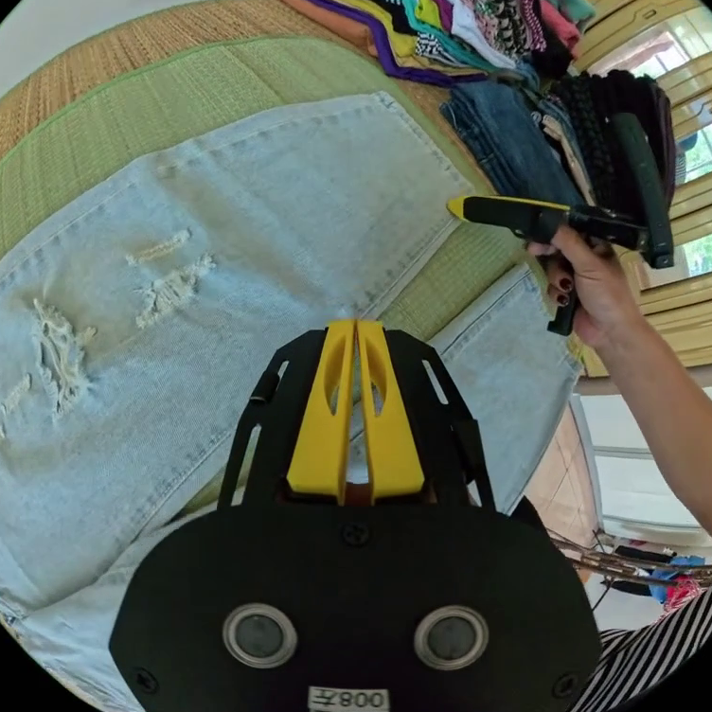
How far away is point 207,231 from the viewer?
181 mm

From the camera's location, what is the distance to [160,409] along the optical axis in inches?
6.34

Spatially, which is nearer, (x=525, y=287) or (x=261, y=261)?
(x=261, y=261)

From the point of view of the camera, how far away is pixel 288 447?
7.2 cm

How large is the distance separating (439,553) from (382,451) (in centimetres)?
3.2

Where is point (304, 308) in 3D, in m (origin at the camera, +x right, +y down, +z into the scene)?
(-0.042, -0.038, 0.209)

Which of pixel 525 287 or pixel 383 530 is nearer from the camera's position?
pixel 383 530

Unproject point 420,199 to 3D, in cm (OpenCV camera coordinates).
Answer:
(7.4, -17.6, 26.3)

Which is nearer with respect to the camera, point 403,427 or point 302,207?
point 403,427

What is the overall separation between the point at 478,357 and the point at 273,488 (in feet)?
0.865

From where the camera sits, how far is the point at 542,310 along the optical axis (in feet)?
1.080

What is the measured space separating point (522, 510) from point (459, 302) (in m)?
0.312

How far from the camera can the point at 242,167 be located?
0.632 feet

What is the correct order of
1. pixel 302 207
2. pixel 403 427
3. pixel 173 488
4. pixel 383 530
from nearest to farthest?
pixel 383 530 < pixel 403 427 < pixel 173 488 < pixel 302 207

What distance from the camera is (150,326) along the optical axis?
0.161 meters

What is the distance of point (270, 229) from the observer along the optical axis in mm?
201

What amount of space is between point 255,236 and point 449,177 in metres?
0.258

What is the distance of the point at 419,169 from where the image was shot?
26.6cm

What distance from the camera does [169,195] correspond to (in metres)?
0.167

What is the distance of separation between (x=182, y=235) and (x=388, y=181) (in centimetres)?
21.3

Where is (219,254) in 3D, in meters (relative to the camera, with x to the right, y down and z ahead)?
(-0.108, -0.078, 0.184)

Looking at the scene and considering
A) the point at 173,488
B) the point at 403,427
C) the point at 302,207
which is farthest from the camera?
the point at 302,207

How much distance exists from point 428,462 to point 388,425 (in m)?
0.016
